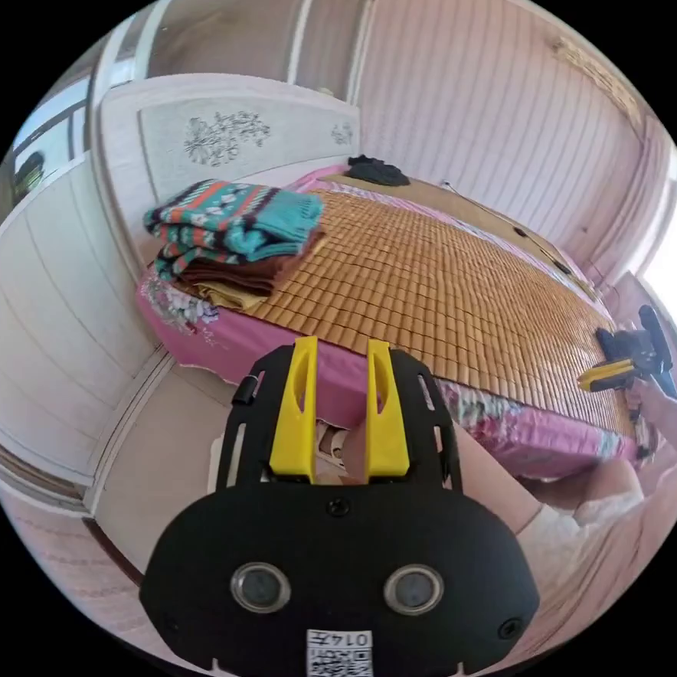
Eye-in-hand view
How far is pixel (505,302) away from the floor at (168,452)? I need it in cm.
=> 139.4
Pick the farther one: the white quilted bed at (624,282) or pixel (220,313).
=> No white quilted bed in this image
